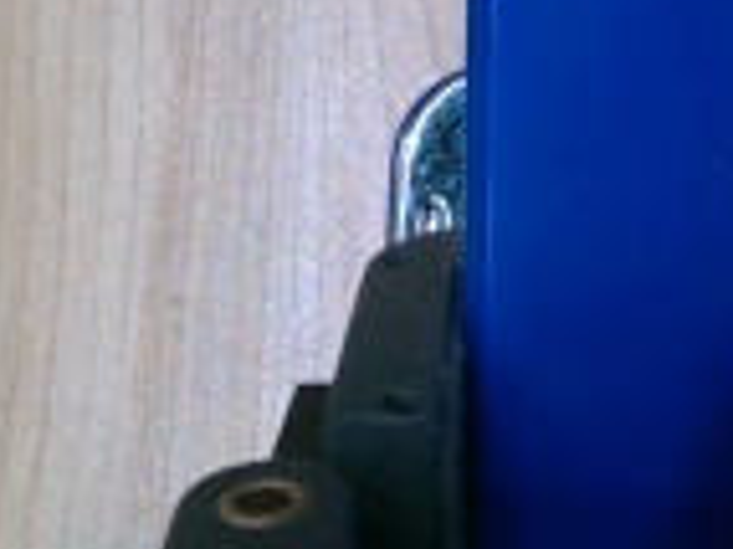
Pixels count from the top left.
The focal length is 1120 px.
### What's the depth of the point at <699, 74> in this frame? Tell me briefly.
6.8 centimetres, roughly.

### What's the range from the camera to the point at <489, 289>? Tell me briefly.
About 7.1 centimetres from the camera.

### Depth to the point at <433, 356>, please. Tell me briefly.
Looks like 7.2 centimetres.

### How do the point at <668, 207> and the point at <253, 336> compare, which is closer to the camera? Tell me briefly.
The point at <668, 207>, I think.

